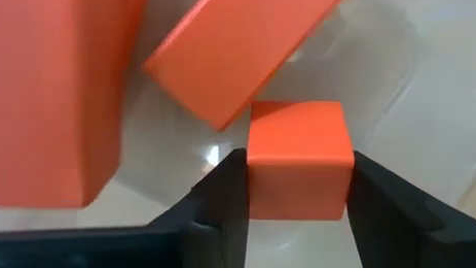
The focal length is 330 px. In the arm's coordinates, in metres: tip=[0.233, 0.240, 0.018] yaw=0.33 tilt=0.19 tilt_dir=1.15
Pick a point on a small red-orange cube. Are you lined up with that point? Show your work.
Small red-orange cube: at (298, 154)
Where the gripper would land: (307, 168)
Offset right in the image ≈ -0.006 m
Offset up in the image ≈ 0.010 m
Image right, in the arm's axes = (cos(yaw), sin(yaw)) = (cos(0.33), sin(0.33)) = (0.946, 0.324)
Image up, in the arm's axes = (-sin(yaw), cos(yaw)) = (-0.324, 0.946)
Move = offset right × image right + offset up × image up = -0.006 × (0.946, 0.324) + 0.010 × (-0.324, 0.946) = (-0.009, 0.008) m
Goal = tip + move = (0.233, 0.240) + (-0.009, 0.008) = (0.224, 0.248) m
Distance to move = √((-0.009)² + 0.008²) = 0.012 m
Lined up (within 0.02 m)? 0.012 < 0.02, so yes
